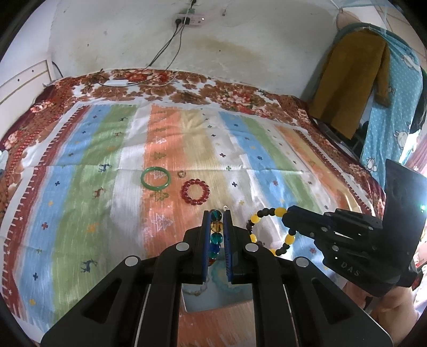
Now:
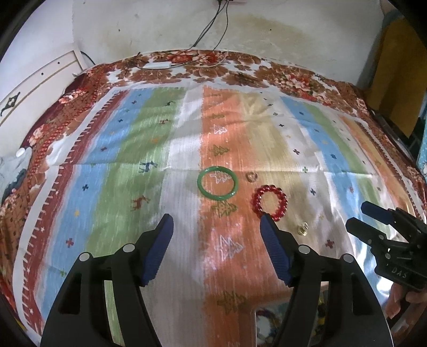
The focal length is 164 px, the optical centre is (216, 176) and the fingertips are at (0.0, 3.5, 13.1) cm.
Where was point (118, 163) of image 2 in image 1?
[83, 165]
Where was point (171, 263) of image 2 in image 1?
[121, 234]
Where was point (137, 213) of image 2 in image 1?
[97, 200]
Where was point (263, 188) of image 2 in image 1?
[190, 181]
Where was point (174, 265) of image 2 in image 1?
[122, 235]
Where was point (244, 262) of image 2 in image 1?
[174, 233]
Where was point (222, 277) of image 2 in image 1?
[157, 243]
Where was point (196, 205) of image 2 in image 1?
[139, 194]
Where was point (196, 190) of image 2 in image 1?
[140, 184]
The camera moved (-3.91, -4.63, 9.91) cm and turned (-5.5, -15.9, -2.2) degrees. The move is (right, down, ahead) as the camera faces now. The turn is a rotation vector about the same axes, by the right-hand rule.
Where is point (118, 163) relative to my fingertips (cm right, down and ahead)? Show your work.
In image 1: (83, 165)
Lens distortion: too large to triangulate
Estimated depth ≈ 29.1 cm
Right of the camera ≈ -19.9 cm
Down from the camera ≈ -2.6 cm
Offset = (right, down, depth) − fingertips = (-19.9, -2.6, 29.1) − (0.0, 3.5, 13.1) = (-19.9, -6.1, 16.0) cm
Would closing now pinch that exact spot? no
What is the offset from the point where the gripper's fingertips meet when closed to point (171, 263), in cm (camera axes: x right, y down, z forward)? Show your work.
In image 1: (121, 234)
Lens distortion: large, but it mostly cancels out here
Without the rotation = (121, 234) rotated by (5.5, 15.9, 2.2) degrees = (175, 209)
Shift in y = 209 − 263 = -54 px
Pixels from centre = 209 − 176 = 33 px
Depth = (focal length × move down − pixels from centre × move ahead) ÷ shift = (164 × (-4.63) − 33 × 9.91) ÷ (-54) = (-759.32 − 327.03) ÷ (-54) = -1086.35 ÷ (-54) = 20.1 cm
Right of the camera ≈ -6.3 cm
Down from the camera ≈ 12.2 cm
Offset = (right, down, depth) − fingertips = (-6.3, 12.2, 20.1) − (0.0, 3.5, 13.1) = (-6.3, 8.7, 7.0) cm
Would closing now pinch that exact spot? no
